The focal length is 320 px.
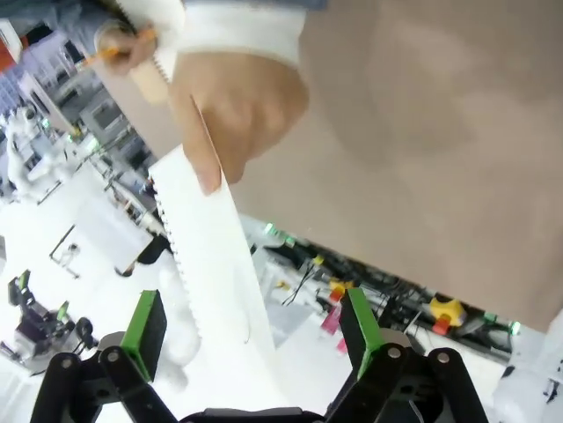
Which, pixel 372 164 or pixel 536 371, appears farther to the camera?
pixel 536 371

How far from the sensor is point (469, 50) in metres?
0.173

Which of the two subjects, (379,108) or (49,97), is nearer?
(379,108)

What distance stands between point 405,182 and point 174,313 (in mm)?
758

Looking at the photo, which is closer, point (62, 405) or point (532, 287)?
point (62, 405)

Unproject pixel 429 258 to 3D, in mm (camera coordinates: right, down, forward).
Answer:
(203, 54, 406)

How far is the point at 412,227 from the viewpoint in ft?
1.242

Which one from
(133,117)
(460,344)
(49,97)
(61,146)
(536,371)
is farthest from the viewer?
(61,146)

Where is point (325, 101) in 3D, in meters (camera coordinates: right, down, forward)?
(0.043, -0.118, 0.307)

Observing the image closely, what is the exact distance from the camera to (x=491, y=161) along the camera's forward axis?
23.0cm

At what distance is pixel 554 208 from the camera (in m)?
0.210

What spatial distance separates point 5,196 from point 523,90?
10.332 feet

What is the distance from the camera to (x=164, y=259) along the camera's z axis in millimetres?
2846

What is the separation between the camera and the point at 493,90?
18.3cm

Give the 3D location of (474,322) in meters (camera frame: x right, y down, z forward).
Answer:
(0.461, 0.249, 0.641)

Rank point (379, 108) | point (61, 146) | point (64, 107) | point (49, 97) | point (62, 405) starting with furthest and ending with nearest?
point (61, 146)
point (64, 107)
point (49, 97)
point (379, 108)
point (62, 405)

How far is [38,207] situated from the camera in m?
2.448

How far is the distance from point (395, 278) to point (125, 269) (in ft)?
7.725

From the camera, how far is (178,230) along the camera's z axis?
0.752 ft

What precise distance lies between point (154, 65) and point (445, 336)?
3.181ft

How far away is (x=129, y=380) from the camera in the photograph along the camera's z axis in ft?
0.252

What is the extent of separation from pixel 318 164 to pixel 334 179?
0.028 meters

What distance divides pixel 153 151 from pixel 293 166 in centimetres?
51.9
